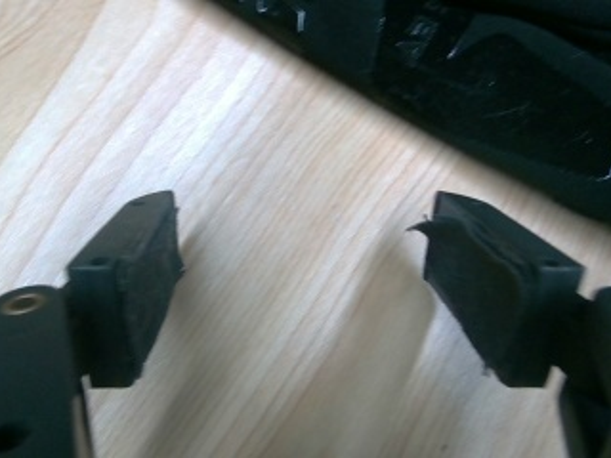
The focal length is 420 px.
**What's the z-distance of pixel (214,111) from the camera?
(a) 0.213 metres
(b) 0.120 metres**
(b)

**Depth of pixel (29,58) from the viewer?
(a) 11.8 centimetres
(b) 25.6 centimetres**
(a)

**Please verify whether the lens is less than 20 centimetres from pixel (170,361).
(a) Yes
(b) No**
(a)

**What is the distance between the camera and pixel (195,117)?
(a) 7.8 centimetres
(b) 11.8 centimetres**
(b)

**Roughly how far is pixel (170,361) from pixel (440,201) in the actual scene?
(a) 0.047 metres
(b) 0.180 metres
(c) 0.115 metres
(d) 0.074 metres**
(d)

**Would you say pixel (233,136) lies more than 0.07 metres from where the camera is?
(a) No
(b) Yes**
(b)

